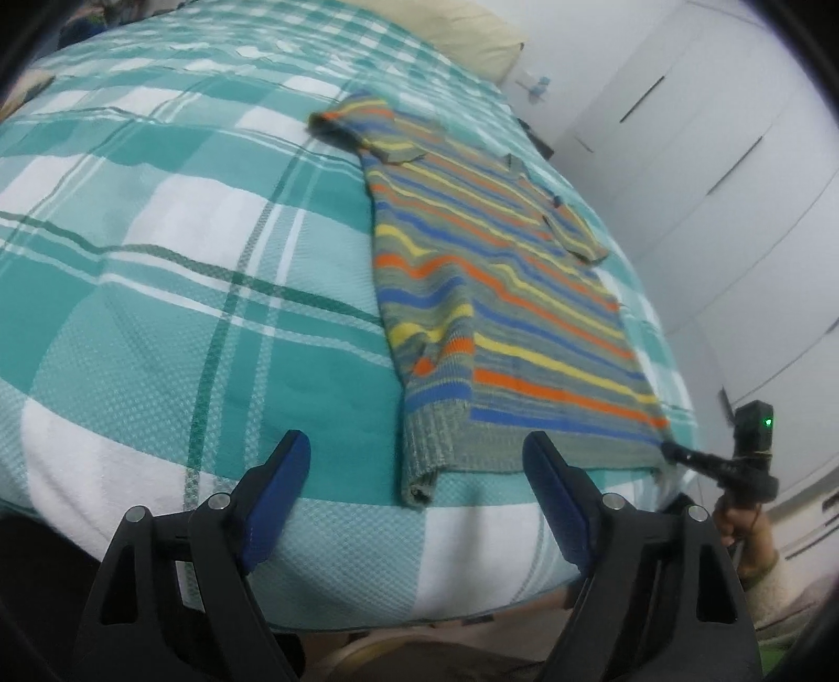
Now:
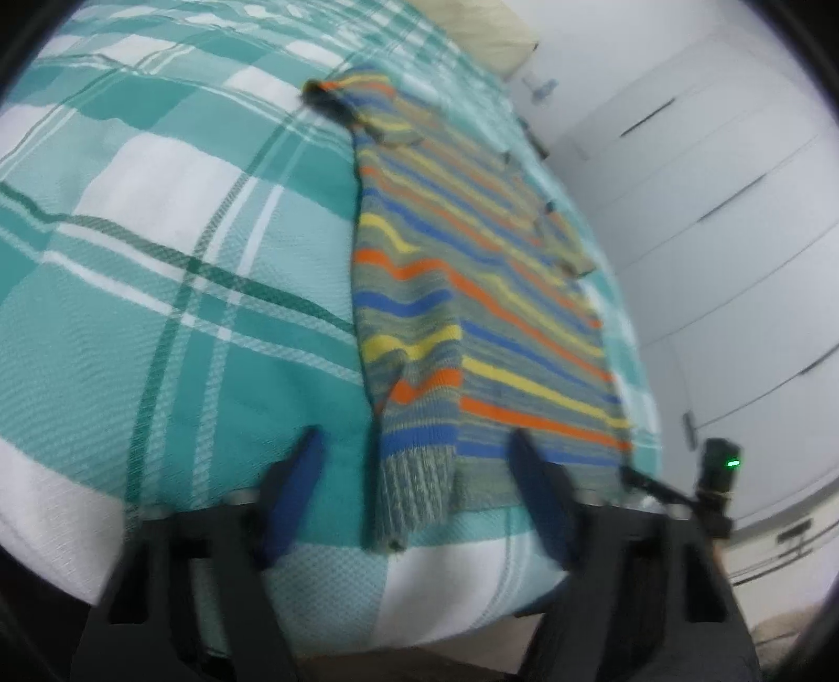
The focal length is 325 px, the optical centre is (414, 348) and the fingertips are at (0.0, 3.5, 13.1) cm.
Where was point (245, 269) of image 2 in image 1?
[282, 279]
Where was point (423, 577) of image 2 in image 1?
[460, 540]
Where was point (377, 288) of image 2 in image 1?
[398, 285]
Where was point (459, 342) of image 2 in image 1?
[470, 318]
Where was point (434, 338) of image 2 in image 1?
[449, 319]
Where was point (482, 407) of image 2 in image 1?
[499, 379]
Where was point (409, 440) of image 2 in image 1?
[424, 399]
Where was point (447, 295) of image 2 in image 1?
[459, 281]
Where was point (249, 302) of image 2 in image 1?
[288, 306]
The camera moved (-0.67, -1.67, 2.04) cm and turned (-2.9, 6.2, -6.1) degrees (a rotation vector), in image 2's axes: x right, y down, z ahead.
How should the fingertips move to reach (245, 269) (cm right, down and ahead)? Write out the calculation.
Same point in image 1: (282, 279)
Lens distortion: large, but it has little effect on this depth
Corrected for the turn = (282, 279) rotated by (2.9, -6.2, 6.1) degrees = (247, 241)
Disparity in y = 241 - 269 = -28 px
Pixels from centre = 241 - 348 = -107 px
Depth = (focal length * move down - pixels from centre * move ahead) / disparity = (325 * (-1.67) - (-107) * 2.04) / (-28) = (-542.75 - (-218.28)) / (-28) = -324.47 / (-28) = 11.6 cm
Right of the camera ≈ -6.8 cm
Down from the camera ≈ -3.2 cm
Offset = (right, down, depth) - fingertips = (-6.8, -3.2, 11.6) - (0.0, 3.5, 13.1) = (-6.8, -6.7, -1.5) cm
Between the fingers? no
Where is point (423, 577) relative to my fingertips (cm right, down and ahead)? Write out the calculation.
Same point in image 1: (460, 540)
Lens distortion: too large to triangulate
Estimated depth ≈ 11.2 cm
Right of the camera ≈ 0.4 cm
Down from the camera ≈ 9.7 cm
Offset = (right, down, depth) - fingertips = (0.4, 9.7, 11.2) - (0.0, 3.5, 13.1) = (0.4, 6.2, -1.9) cm
Between the fingers? no
